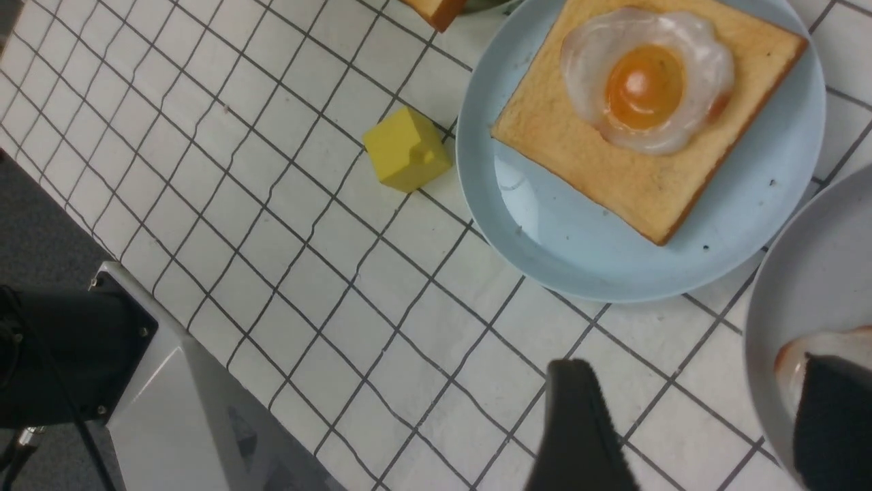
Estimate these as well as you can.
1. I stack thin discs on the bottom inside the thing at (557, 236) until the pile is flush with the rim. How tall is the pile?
0.7 inches
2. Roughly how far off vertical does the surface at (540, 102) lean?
81 deg
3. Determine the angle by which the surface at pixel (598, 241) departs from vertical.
89 deg
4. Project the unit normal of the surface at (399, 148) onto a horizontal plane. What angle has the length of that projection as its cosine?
89 deg
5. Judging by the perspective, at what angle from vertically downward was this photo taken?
29 deg
